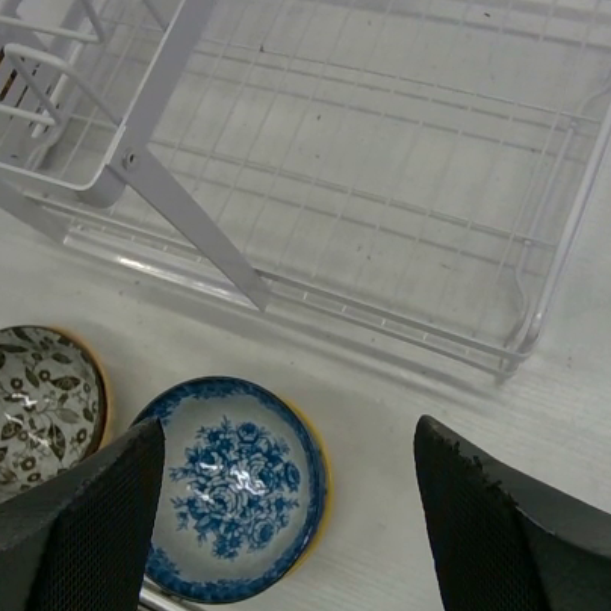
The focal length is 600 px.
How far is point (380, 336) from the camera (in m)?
0.405
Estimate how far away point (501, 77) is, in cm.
42.7
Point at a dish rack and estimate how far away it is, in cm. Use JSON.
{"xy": [365, 150], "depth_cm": 43.8}
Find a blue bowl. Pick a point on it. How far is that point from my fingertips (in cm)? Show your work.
Where the fingertips would meet: at (289, 416), depth ≈ 14.9 cm
Blue bowl: at (244, 483), depth ≈ 36.5 cm
Ahead = object depth − fingertip depth = 36.5 − 14.9 = 21.6 cm
Right of the fingertips ≈ -3.0 cm
Down from the fingertips ≈ 6.7 cm
Distance = √(ahead² + right² + down²) = √(21.6² + (-3.0)² + 6.7²) = 22.8 cm
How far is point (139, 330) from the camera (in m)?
0.447
